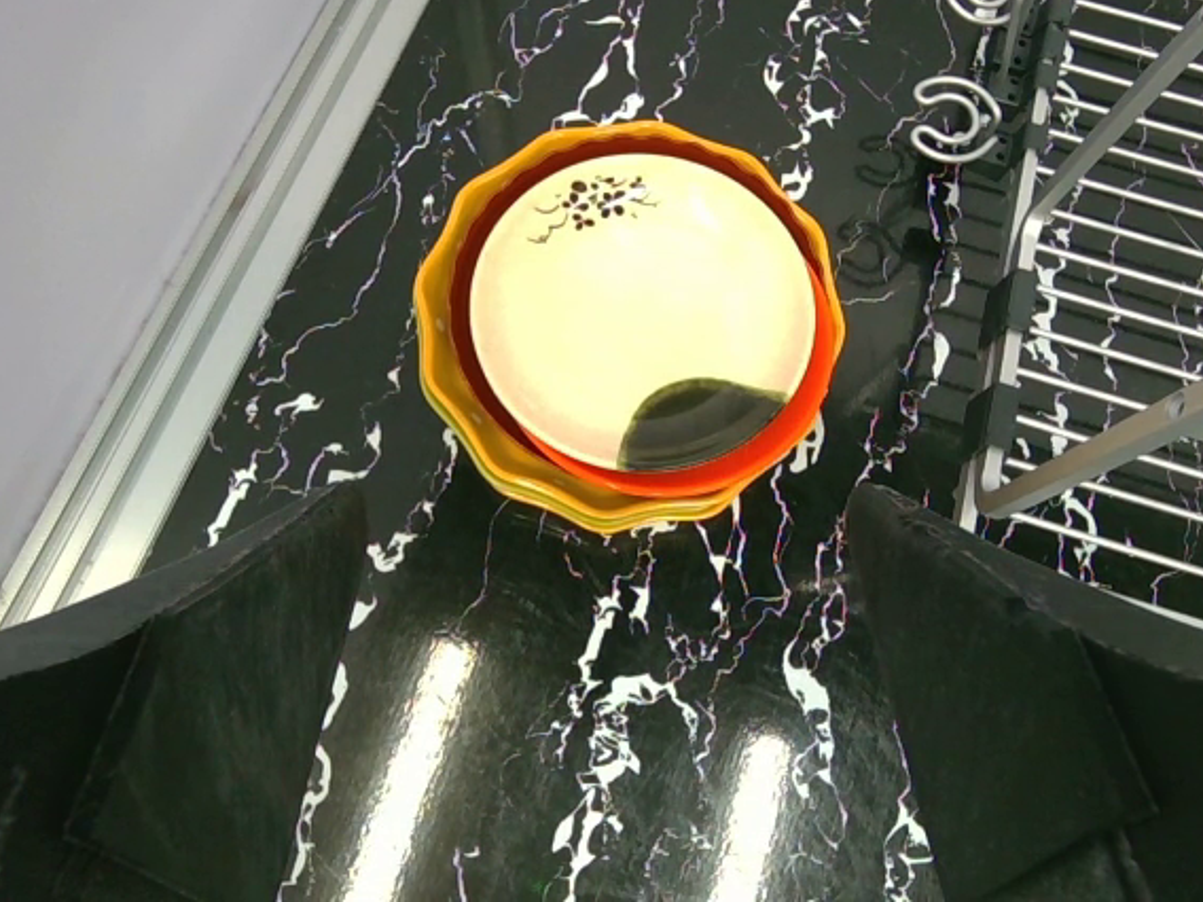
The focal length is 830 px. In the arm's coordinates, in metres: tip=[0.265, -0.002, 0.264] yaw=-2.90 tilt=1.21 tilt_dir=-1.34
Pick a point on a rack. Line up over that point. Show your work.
Rack: pixel (1125, 109)
Going straight down, the gripper lands at: (596, 626)
Error right in the image: about 0.200 m
Error up in the image: about 0.186 m
Image right, in the arm's axes = (cos(yaw), sin(yaw)) = (cos(-2.90), sin(-2.90)) = (-0.971, -0.239)
Image up, in the arm's axes = (-sin(yaw), cos(yaw)) = (0.239, -0.971)
Move = error right * image right + error up * image up = 0.200 * (-0.971, -0.239) + 0.186 * (0.239, -0.971) = (-0.150, -0.228) m
New position = tip + move = (0.265, -0.002) + (-0.150, -0.228) = (0.115, -0.230) m
Length of the move = sqrt((-0.150)^2 + (-0.228)^2) = 0.273 m
Lined up to begin with (within 0.02 m)? 0.273 >= 0.02, so no
